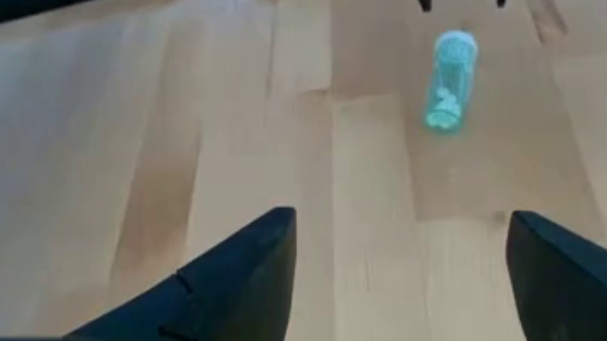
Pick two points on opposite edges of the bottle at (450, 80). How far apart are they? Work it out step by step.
True size ≈ 6.4 cm
Edges: (443, 130), (459, 30)
Size in pixels = √((459 - 443)² + (130 - 30)²) = 101 px
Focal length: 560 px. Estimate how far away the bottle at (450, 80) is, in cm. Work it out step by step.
Distance from the camera = focal length × true size / size in pixels = 560 × 6.4 / 101 = 35.5 cm
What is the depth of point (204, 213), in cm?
34.7
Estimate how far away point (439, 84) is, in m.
0.343
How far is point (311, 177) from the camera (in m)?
0.342
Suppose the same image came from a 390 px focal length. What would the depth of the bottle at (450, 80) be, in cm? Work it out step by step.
Distance from the camera = focal length × true size / size in pixels = 390 × 6.4 / 101 = 24.7 cm
